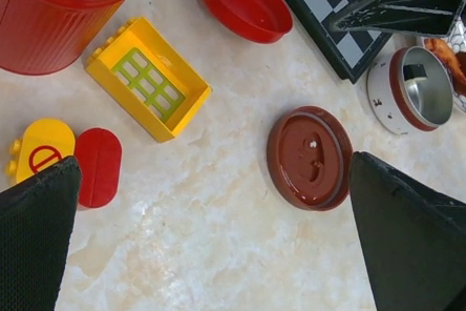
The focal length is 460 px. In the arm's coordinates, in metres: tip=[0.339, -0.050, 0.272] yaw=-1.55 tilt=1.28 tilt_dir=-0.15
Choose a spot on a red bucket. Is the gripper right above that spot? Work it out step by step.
Red bucket: pixel (32, 18)
Going straight down, the gripper lands at: (54, 228)
Gap right in the picture ≈ -0.051 m
Gap up in the picture ≈ 0.116 m
Picture right, in the arm's axes = (cos(yaw), sin(yaw)) = (cos(-1.55), sin(-1.55)) = (0.021, -1.000)
Picture up, in the arm's axes = (-sin(yaw), cos(yaw)) = (1.000, 0.021)
Move = gap right * picture right + gap up * picture up = -0.051 * (0.021, -1.000) + 0.116 * (1.000, 0.021) = (0.115, 0.053) m
Target = tip + move = (0.339, -0.050) + (0.115, 0.053) = (0.454, 0.003) m
Length of the move = sqrt(0.115^2 + 0.053^2) = 0.127 m
Lined up (within 0.02 m)? 0.127 >= 0.02, so no
